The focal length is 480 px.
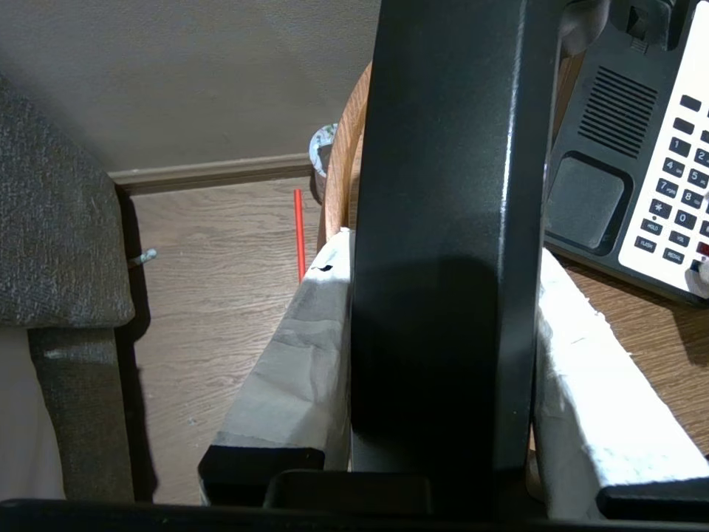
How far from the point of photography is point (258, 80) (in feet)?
2.055

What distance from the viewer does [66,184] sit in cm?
59.5

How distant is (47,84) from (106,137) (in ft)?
0.483

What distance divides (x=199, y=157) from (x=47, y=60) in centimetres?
31.5

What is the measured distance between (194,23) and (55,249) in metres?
0.282

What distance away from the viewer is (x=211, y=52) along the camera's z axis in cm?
55.9

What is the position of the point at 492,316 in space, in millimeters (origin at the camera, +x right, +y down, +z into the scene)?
(29, 11, 98)

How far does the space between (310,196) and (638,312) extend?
2.369ft

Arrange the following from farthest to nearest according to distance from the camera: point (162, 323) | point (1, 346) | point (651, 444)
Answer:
1. point (162, 323)
2. point (1, 346)
3. point (651, 444)

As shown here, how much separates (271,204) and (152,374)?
0.383m

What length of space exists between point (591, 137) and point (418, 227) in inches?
10.03

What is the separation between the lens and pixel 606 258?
30.8 centimetres

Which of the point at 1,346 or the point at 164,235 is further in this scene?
the point at 164,235

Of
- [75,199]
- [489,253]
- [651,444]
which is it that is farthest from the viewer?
[75,199]

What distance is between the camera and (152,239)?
0.924 m

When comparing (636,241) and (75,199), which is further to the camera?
(75,199)

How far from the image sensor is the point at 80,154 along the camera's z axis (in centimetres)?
65.6

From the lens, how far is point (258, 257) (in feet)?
3.062

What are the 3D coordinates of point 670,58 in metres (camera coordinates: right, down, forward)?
(0.219, -0.144, 0.311)

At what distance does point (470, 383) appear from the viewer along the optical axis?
9.9cm

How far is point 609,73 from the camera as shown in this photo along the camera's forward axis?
0.308m

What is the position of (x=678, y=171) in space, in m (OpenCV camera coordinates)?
(0.221, -0.065, 0.307)

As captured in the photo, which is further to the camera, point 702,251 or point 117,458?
point 117,458
